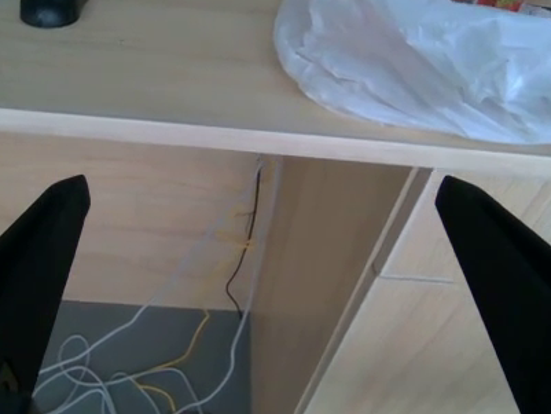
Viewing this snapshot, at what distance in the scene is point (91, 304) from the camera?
1170 millimetres

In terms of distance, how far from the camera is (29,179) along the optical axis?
0.890 metres

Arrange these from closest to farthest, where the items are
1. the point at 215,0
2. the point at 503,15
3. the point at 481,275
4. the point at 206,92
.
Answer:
the point at 481,275 < the point at 503,15 < the point at 206,92 < the point at 215,0

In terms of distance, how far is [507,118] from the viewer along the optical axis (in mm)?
316

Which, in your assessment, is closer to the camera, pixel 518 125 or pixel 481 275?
pixel 481 275

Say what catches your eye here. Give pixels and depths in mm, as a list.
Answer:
- bag (454, 47): 272 mm

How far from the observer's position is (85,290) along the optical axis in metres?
1.148

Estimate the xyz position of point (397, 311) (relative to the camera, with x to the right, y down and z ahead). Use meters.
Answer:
(0.126, 0.109, 0.484)

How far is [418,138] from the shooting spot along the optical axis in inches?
13.22

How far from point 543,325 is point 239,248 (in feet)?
3.239

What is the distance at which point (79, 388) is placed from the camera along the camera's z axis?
1.034 m

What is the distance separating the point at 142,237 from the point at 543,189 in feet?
2.732

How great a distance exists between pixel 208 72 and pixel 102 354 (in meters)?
0.947

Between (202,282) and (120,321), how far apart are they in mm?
244

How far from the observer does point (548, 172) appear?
359 millimetres

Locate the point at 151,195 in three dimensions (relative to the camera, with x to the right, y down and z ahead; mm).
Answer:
(-261, -21, 943)

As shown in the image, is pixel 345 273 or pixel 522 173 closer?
pixel 522 173

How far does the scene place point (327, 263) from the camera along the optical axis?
57.6cm
